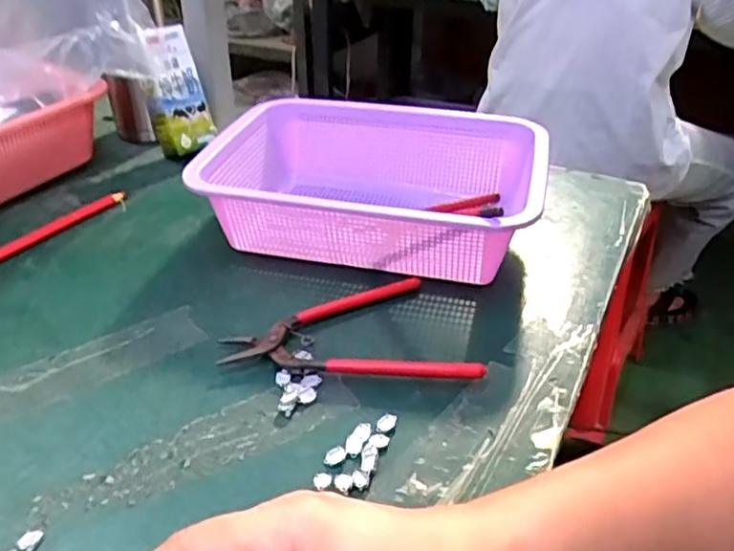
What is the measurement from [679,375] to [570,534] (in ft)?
4.643

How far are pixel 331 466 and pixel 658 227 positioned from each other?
1.187 metres

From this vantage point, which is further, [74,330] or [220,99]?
[220,99]

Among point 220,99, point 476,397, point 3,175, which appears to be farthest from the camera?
point 220,99

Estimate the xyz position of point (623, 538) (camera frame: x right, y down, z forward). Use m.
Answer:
(0.097, 0.099, 0.242)

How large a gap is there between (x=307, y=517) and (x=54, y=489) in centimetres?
19.9

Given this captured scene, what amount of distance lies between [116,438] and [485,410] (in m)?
0.215

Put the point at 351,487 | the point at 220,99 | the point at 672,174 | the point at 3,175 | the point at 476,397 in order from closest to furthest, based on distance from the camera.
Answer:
the point at 351,487 → the point at 476,397 → the point at 3,175 → the point at 220,99 → the point at 672,174

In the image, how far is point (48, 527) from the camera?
0.320m

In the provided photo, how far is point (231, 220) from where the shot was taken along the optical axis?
478 millimetres

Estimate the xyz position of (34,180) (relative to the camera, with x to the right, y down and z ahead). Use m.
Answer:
(-0.305, -0.087, 0.587)

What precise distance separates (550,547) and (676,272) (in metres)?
1.438

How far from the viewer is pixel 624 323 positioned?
1.349m

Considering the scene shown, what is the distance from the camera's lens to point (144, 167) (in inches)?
25.64

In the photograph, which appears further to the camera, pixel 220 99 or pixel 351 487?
pixel 220 99

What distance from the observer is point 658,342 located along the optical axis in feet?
5.014

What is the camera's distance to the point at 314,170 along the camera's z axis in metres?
0.605

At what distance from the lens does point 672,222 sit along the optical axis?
4.378ft

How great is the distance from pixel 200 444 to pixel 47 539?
0.283ft

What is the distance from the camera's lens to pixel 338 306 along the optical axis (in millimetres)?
447

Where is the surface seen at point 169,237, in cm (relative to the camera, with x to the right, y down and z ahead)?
(-16.3, -3.1, 52.9)

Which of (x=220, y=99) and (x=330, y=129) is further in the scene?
(x=220, y=99)

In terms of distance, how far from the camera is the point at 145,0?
0.617 meters
